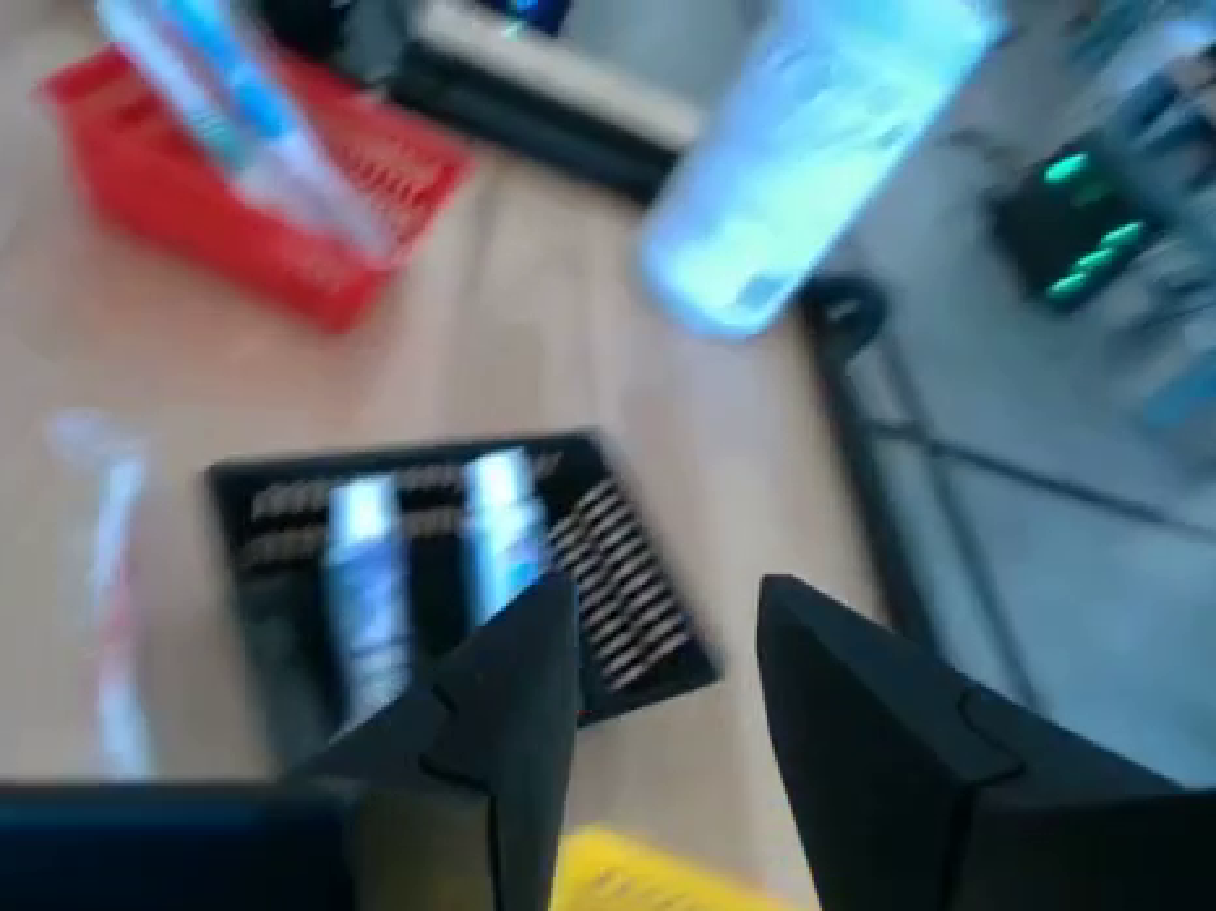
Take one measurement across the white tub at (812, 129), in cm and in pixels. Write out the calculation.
Real size ≈ 9.9 cm
Edge pixels: (734, 82), (878, 190)
Size in pixels = sqrt((878 - 734)^2 + (190 - 82)^2) = 180 px
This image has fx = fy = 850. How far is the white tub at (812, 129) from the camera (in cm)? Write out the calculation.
Distance = focal length * real size / size in pixels = 850 * 9.9 / 180 = 46.8 cm
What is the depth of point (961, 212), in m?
3.469
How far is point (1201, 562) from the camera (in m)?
2.505
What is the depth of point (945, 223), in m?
3.297
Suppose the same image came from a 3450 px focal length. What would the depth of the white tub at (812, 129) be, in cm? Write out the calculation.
Distance = focal length * real size / size in pixels = 3450 * 9.9 / 180 = 189.8 cm
